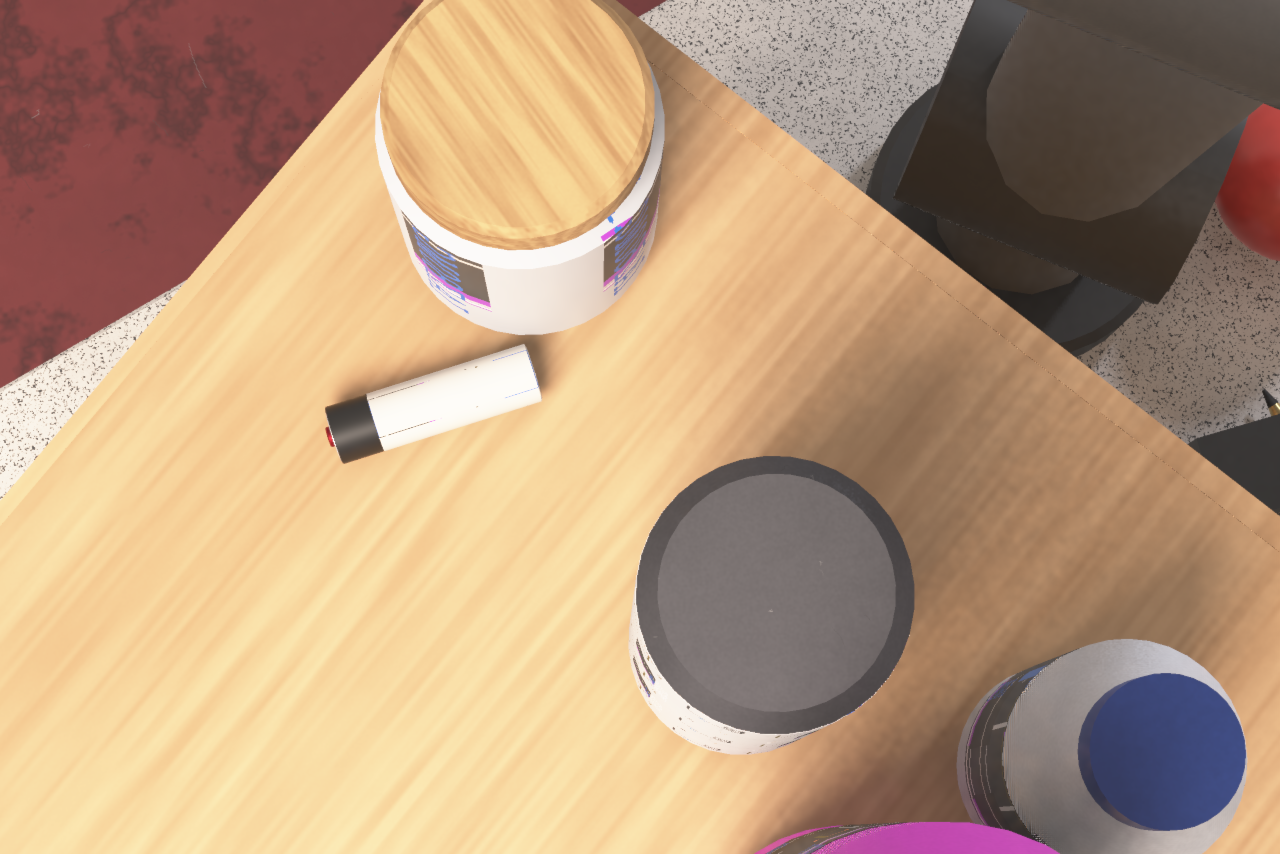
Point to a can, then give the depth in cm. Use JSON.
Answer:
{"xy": [768, 604], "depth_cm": 50.2}

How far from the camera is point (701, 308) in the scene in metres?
0.647

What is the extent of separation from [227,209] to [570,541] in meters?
1.345

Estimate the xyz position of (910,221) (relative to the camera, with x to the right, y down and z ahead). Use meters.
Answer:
(0.109, -0.083, 1.082)

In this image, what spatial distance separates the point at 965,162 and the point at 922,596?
0.330 m

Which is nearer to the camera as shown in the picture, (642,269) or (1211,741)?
(1211,741)

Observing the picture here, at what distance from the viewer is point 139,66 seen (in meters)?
1.956

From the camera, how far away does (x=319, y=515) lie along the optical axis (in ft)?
2.094

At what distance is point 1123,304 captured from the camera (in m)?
1.078

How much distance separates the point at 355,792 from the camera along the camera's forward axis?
629mm

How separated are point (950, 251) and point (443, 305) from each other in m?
0.467

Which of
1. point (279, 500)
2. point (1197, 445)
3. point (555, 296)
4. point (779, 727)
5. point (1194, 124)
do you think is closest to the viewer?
point (779, 727)

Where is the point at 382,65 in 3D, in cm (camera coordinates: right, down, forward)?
(-6.3, -8.9, 65.5)

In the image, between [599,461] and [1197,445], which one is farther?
[1197,445]

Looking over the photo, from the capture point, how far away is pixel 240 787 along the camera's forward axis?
2.062ft

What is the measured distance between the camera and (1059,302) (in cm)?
107.7

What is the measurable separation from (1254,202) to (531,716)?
21.07 inches

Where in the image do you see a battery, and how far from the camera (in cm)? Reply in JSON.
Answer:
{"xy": [432, 404], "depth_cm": 62.8}

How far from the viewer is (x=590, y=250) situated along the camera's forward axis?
1.857 ft
